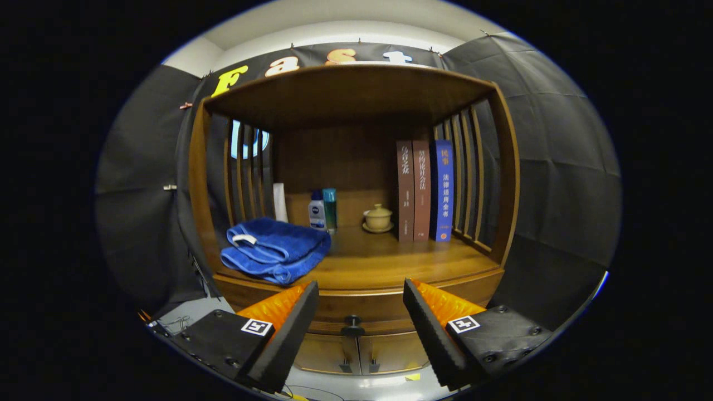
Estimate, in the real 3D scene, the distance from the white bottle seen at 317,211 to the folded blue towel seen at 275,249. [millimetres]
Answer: Roughly 256 mm.
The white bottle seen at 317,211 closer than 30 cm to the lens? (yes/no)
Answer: No.
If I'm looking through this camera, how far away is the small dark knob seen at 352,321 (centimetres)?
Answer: Roughly 22.6 cm.
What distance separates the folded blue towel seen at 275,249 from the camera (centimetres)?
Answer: Roughly 27.9 cm.
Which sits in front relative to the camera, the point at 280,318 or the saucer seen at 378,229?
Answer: The point at 280,318.
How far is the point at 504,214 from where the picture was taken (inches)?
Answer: Roughly 9.5 in.
